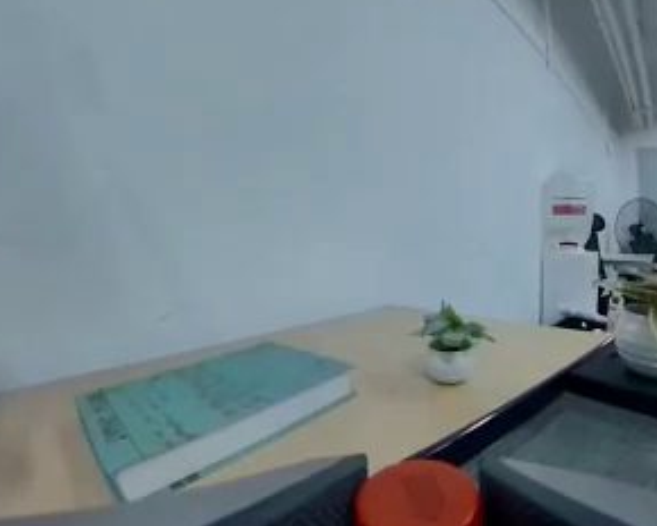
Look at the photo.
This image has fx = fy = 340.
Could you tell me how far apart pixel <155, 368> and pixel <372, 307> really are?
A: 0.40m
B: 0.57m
B
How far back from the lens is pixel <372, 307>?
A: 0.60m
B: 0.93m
B
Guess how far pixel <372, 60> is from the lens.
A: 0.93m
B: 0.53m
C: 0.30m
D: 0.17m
A
